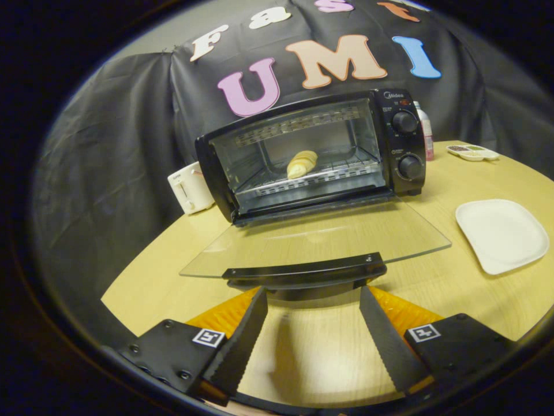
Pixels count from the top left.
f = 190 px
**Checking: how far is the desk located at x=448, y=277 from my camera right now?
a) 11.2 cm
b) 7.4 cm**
a)

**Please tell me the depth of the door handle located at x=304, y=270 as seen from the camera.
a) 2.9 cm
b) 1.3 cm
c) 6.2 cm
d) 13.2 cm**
d)

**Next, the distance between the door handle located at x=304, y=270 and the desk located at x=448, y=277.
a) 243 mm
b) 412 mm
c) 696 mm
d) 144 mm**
d)

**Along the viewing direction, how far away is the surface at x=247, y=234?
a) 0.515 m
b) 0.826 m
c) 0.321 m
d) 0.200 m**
c)

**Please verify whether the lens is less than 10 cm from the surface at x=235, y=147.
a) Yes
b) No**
b)

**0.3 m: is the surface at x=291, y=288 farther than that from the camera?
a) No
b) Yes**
a)

